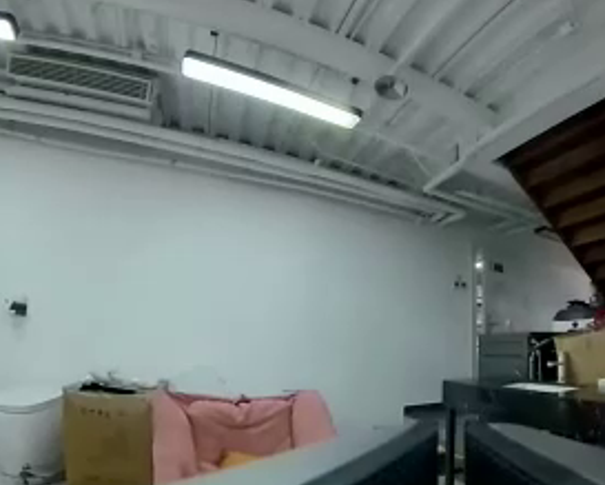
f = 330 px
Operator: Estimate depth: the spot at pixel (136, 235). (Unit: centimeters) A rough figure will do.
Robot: 303 cm
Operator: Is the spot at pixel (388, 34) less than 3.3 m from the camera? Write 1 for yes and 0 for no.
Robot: 1
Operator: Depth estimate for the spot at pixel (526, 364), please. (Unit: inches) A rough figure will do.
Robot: 66 in
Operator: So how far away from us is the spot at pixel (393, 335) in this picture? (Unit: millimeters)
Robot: 3285 mm
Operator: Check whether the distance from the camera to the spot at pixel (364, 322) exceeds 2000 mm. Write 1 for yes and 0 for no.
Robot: 1
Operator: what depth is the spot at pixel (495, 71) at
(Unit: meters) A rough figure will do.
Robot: 1.91 m
